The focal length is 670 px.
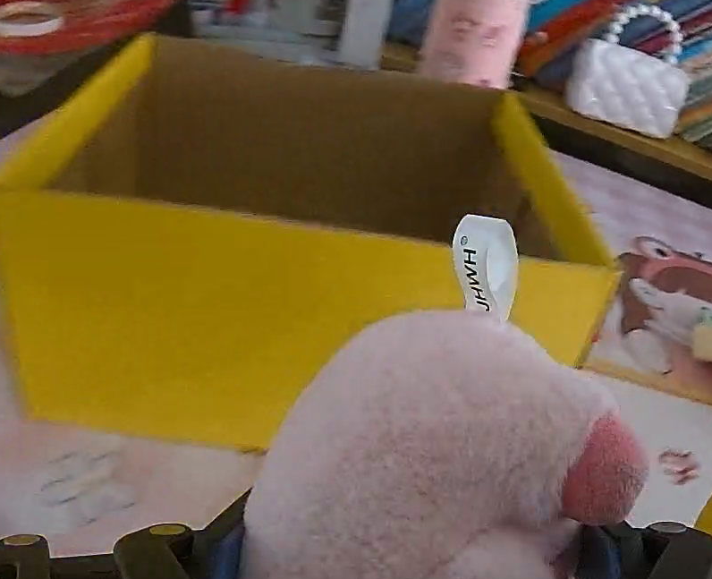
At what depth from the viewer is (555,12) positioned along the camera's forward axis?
695 mm

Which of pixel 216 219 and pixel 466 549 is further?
pixel 216 219

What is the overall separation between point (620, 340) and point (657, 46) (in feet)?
1.388

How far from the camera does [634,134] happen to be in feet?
2.236

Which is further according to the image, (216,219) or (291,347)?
(291,347)

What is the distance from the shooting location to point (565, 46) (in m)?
0.703

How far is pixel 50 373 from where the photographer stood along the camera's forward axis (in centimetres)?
26.4

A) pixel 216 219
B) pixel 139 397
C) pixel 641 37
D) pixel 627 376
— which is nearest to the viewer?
pixel 216 219

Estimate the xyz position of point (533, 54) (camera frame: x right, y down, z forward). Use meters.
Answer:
(0.200, -0.275, 0.720)

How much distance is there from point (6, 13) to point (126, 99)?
1.223ft

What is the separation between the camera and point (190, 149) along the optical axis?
1.408 feet

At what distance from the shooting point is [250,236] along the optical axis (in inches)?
8.91

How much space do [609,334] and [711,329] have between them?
0.232ft

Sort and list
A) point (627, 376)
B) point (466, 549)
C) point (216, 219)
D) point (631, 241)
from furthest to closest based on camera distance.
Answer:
point (631, 241) → point (627, 376) → point (216, 219) → point (466, 549)

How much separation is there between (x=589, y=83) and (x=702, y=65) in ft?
0.523

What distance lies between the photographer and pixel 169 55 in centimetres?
39.3

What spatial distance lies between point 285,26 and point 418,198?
510mm

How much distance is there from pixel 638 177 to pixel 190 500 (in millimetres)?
629

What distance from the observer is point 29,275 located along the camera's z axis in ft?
0.768

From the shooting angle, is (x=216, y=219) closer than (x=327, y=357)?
Yes

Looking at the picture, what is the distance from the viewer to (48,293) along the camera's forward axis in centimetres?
23.9

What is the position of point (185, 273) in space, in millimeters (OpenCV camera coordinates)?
(-61, -6, 235)

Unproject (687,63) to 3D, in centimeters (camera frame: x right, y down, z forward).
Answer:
(37.7, -27.0, 67.6)
